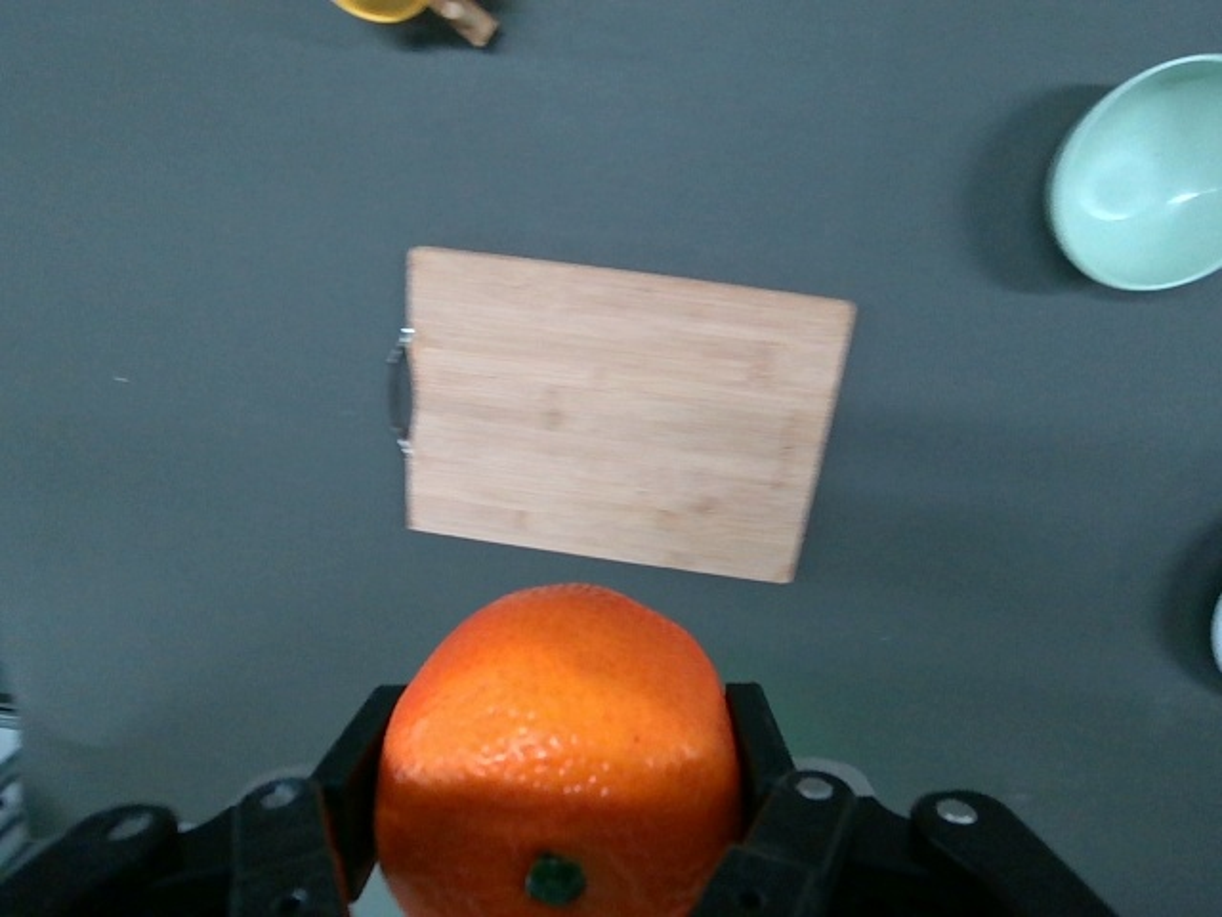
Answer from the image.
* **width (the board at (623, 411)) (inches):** 9.4
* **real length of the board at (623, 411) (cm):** 34.8
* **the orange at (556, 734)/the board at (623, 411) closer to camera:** orange
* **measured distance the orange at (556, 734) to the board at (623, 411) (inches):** 18.3
